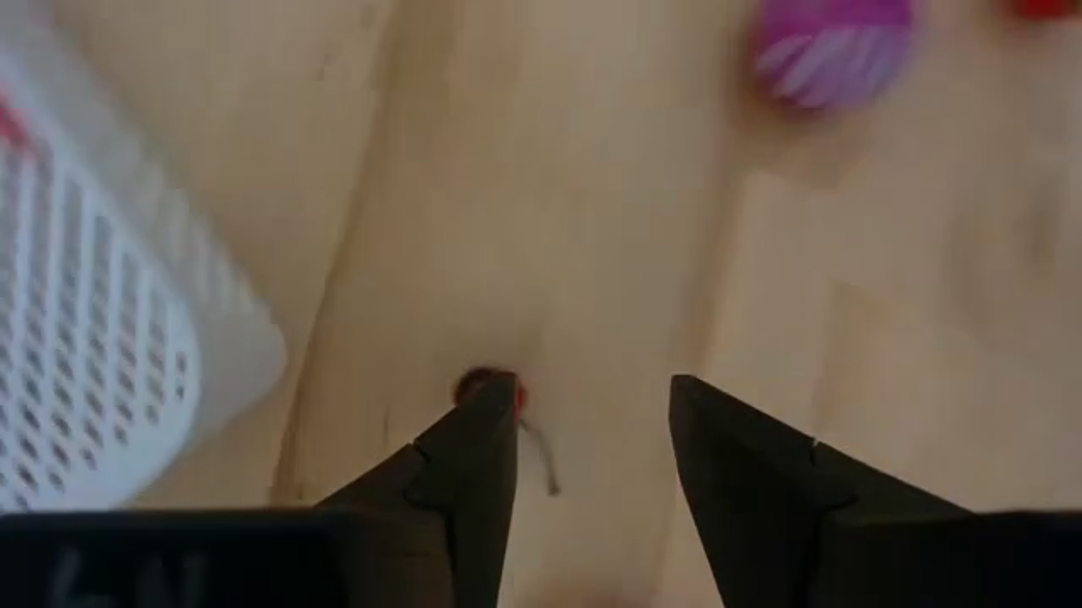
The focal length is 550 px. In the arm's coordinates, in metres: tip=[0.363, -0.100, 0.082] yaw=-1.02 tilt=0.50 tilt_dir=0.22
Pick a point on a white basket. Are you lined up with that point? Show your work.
White basket: at (144, 348)
Spot straight below the gripper: (533, 393)
Gap right in the picture ≈ -0.124 m
Gap up in the picture ≈ 0.015 m
Picture right, in the arm's axes = (cos(yaw), sin(yaw)) = (cos(-1.02), sin(-1.02)) = (0.523, -0.852)
Picture up, in the arm's axes = (-sin(yaw), cos(yaw)) = (0.852, 0.523)
Move = gap right × picture right + gap up × picture up = -0.124 × (0.523, -0.852) + 0.015 × (0.852, 0.523) = (-0.052, 0.113) m
Target = tip + move = (0.363, -0.100) + (-0.052, 0.113) = (0.311, 0.013) m
Length of the move = √((-0.052)² + 0.113²) = 0.124 m
Lined up (within 0.02 m)? 0.124 ≥ 0.02, so no
